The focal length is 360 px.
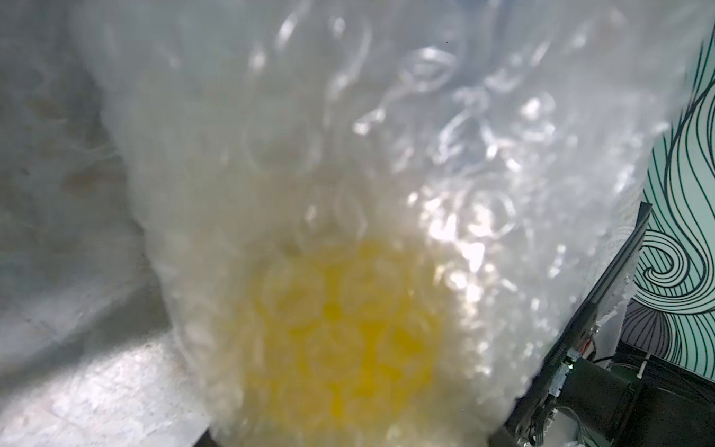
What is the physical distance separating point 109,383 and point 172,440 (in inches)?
1.29

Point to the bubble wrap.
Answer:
[343,96]

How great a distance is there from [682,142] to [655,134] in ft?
0.127

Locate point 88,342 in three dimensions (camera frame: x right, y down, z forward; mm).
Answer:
(-72, 30, 93)

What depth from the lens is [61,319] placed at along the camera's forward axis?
88 mm

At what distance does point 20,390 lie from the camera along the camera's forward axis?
8.6cm

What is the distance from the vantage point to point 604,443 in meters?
0.365

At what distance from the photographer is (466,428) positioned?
0.083 m

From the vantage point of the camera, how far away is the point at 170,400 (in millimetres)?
113

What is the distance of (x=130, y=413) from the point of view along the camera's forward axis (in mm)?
106

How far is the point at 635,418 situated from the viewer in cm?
34.8

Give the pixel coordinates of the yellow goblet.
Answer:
(338, 345)

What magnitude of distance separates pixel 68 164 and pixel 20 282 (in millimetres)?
28

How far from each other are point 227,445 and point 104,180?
0.066m

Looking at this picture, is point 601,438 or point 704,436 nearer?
point 704,436

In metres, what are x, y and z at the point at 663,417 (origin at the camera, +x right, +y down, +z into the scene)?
(0.283, 0.169, 0.334)

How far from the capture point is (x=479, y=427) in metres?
0.083

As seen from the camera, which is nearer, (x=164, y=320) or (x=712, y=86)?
(x=164, y=320)

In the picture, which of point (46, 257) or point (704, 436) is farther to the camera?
point (704, 436)
